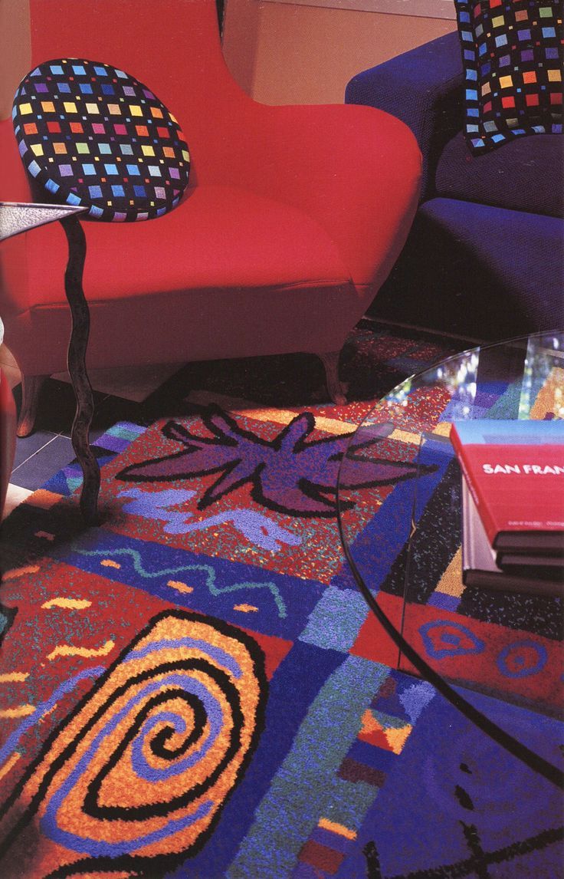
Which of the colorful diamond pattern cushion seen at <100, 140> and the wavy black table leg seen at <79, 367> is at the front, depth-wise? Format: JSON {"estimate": "wavy black table leg"}
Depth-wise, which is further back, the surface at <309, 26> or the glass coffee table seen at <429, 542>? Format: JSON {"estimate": "surface at <309, 26>"}
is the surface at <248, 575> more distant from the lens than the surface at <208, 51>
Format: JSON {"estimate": false}
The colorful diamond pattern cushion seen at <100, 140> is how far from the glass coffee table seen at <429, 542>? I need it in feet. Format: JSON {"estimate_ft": 4.0}
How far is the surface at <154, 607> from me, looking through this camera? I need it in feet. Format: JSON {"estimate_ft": 7.0}
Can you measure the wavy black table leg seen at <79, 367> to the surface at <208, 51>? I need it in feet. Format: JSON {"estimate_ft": 3.2}
